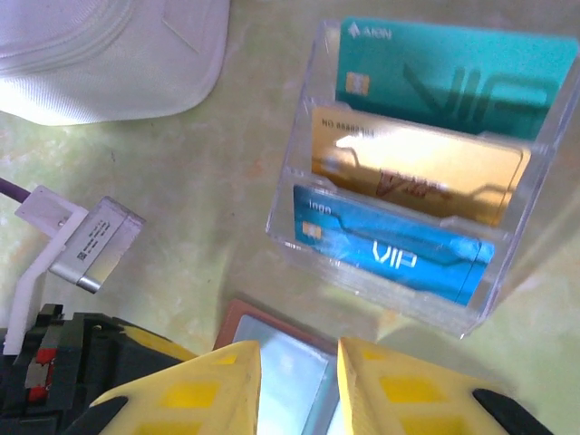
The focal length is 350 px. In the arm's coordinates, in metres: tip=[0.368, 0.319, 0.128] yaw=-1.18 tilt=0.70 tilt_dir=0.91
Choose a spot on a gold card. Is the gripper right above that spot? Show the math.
Gold card: pixel (439, 172)
Where the gripper would land: (377, 312)
Offset right in the image ~ 0.038 m
Offset up in the image ~ 0.061 m
Image right, in the arm's axes = (cos(yaw), sin(yaw)) = (cos(-1.18), sin(-1.18)) = (0.381, -0.925)
Image up, in the arm's axes = (-sin(yaw), cos(yaw)) = (0.925, 0.381)
Move = offset right * image right + offset up * image up = 0.038 * (0.381, -0.925) + 0.061 * (0.925, 0.381) = (0.071, -0.012) m
Goal = tip + move = (0.368, 0.319) + (0.071, -0.012) = (0.439, 0.307) m
Distance to move = sqrt(0.071**2 + (-0.012)**2) = 0.072 m
Lined up (within 0.02 m)? 0.072 >= 0.02, so no
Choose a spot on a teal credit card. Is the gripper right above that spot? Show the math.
Teal credit card: pixel (462, 79)
Where the gripper would land: (377, 312)
Offset right in the image ~ 0.050 m
Offset up in the image ~ 0.094 m
Image right, in the arm's axes = (cos(yaw), sin(yaw)) = (cos(-1.18), sin(-1.18)) = (0.381, -0.925)
Image up, in the arm's axes = (-sin(yaw), cos(yaw)) = (0.925, 0.381)
Move = offset right * image right + offset up * image up = 0.050 * (0.381, -0.925) + 0.094 * (0.925, 0.381) = (0.106, -0.010) m
Goal = tip + move = (0.368, 0.319) + (0.106, -0.010) = (0.474, 0.309) m
Distance to move = sqrt(0.106**2 + (-0.010)**2) = 0.106 m
Lined up (within 0.02 m)? 0.106 >= 0.02, so no
